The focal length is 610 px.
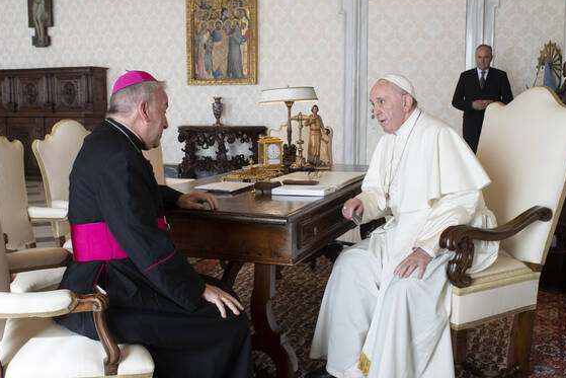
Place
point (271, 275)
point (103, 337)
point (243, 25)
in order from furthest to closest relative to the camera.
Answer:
point (243, 25) > point (271, 275) > point (103, 337)

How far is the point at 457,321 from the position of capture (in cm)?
269

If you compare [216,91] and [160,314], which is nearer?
[160,314]

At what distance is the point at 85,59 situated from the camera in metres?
10.7

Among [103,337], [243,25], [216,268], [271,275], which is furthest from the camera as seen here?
[243,25]

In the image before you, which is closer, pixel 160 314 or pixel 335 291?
pixel 160 314

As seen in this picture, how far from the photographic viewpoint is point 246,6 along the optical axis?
953 cm

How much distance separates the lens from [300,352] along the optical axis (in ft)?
11.1

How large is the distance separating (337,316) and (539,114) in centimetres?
146

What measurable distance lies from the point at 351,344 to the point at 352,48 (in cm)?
680

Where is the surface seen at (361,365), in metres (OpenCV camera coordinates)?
(0.36, 0.81, 2.80)

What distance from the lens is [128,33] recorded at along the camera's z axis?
1035 cm

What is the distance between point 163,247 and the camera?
220cm

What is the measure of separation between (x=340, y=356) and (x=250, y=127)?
22.6 ft

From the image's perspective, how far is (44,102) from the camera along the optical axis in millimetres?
10723

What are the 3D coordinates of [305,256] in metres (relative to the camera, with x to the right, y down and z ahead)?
(0.10, 0.31, 2.77)

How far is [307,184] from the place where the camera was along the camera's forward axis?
10.9ft

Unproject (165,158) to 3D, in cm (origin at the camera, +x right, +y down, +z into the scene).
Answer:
(-204, -53, 1061)

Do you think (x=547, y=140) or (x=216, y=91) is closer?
(x=547, y=140)

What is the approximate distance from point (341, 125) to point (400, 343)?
6819 mm

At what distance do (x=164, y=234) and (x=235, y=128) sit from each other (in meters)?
7.46

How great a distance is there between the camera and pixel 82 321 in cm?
219

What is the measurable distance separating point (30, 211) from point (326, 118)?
6.05 m
